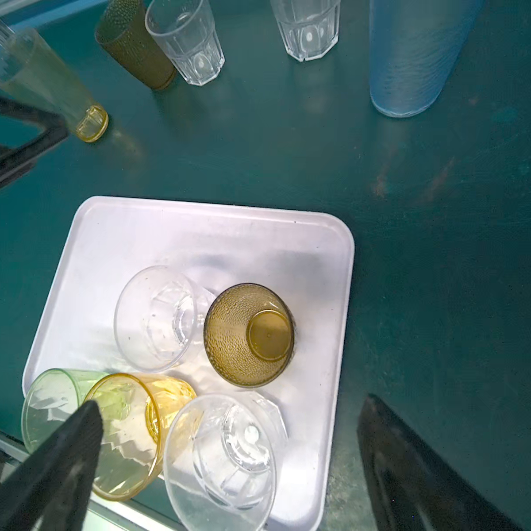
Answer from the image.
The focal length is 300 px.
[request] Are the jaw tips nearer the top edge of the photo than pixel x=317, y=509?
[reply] yes
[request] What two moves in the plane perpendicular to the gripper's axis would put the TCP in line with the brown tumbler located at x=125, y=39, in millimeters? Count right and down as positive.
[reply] (-121, -134)
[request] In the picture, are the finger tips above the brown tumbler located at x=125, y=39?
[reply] no
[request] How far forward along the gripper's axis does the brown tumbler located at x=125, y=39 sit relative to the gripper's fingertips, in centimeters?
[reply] 38.6
